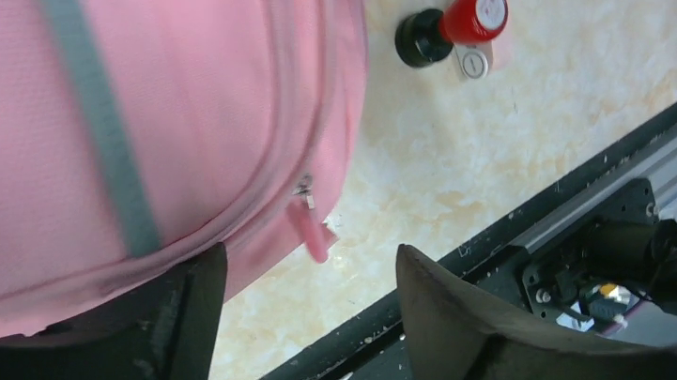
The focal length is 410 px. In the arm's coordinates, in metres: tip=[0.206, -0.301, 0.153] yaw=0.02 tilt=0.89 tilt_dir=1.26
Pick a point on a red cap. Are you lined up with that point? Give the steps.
Red cap: pixel (453, 24)
Where the gripper would land if lowered straight down: (231, 222)
Offset right in the picture ≈ 0.132 m
Offset up in the picture ≈ 0.130 m
Picture right, in the arm's axes = (cos(yaw), sin(yaw)) = (cos(0.02), sin(0.02)) = (1.000, 0.020)
Picture up, in the arm's axes = (-sin(yaw), cos(yaw)) = (-0.020, 1.000)
Move = offset right × picture right + offset up × picture up = 0.132 × (1.000, 0.020) + 0.130 × (-0.020, 1.000) = (0.129, 0.133) m
Target = tip + move = (0.206, -0.301) + (0.129, 0.133) = (0.335, -0.168) m
Distance to move = √(0.129² + 0.133²) = 0.185 m
Lined up (within 0.02 m)? 0.185 ≥ 0.02, so no
